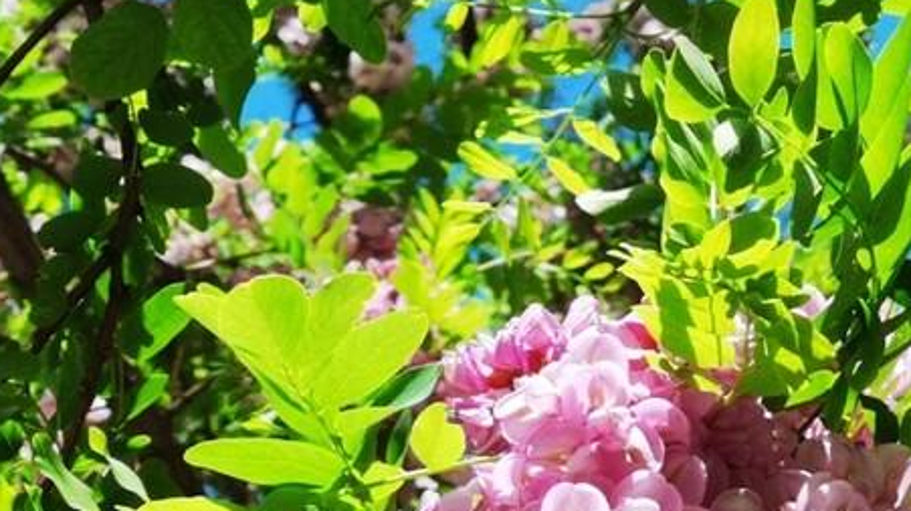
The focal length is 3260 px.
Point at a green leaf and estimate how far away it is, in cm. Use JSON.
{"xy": [267, 461], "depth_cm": 107.0}
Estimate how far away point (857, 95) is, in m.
1.12
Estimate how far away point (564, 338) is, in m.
1.15
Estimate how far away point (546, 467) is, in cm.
107.9
